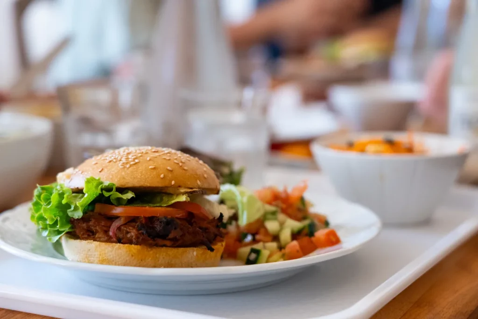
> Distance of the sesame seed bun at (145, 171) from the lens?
Approximately 55.3 centimetres.
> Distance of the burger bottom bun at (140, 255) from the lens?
Approximately 53.1 centimetres.
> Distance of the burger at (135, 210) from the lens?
Approximately 53.7 centimetres.
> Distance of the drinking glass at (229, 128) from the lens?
Approximately 84.6 centimetres.
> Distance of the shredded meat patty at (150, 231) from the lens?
Approximately 53.5 centimetres.
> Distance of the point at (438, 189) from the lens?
Approximately 70.4 centimetres.
